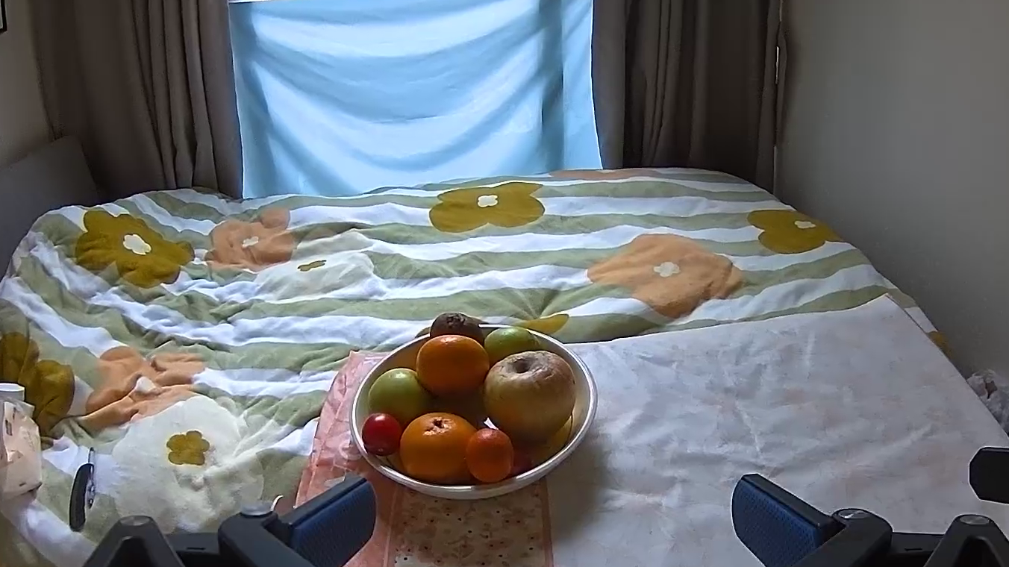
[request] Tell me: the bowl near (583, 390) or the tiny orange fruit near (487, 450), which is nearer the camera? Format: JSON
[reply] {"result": "tiny orange fruit"}
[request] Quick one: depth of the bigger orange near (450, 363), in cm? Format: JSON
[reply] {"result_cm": 43.2}
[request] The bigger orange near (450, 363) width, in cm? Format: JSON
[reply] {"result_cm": 5.9}
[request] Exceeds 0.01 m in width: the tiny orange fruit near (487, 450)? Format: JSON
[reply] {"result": true}
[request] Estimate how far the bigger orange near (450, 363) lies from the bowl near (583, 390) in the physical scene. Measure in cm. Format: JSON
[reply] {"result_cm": 11.3}
